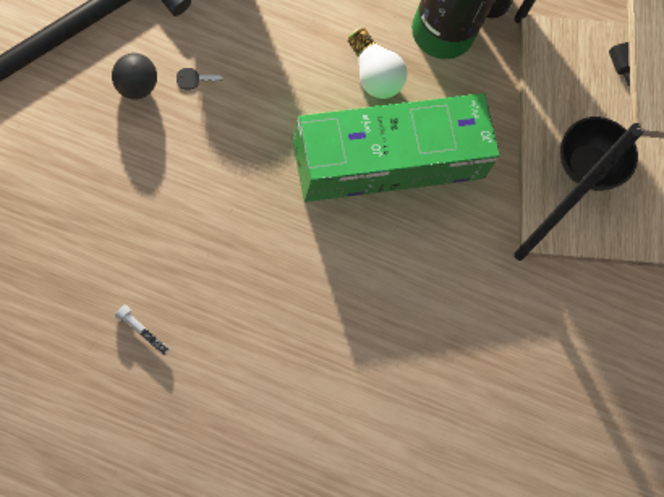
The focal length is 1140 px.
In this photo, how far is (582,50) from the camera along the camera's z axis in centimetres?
139.0

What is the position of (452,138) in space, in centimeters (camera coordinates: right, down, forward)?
(13.0, -11.9, 127.0)

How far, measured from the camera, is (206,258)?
4.115 feet

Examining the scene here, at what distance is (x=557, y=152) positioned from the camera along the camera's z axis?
1.342 m

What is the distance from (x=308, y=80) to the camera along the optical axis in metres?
1.342

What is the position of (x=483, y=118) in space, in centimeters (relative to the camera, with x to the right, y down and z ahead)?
(16.5, -14.1, 128.2)

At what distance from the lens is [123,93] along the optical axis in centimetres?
127.3

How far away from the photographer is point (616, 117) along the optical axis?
136.8cm

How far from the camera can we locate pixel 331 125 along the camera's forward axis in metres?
1.254

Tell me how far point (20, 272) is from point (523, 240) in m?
0.559

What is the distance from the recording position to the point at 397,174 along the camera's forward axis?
1263 mm

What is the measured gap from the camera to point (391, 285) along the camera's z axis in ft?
4.180

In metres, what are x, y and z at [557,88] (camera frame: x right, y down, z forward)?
(0.261, -0.185, 1.370)
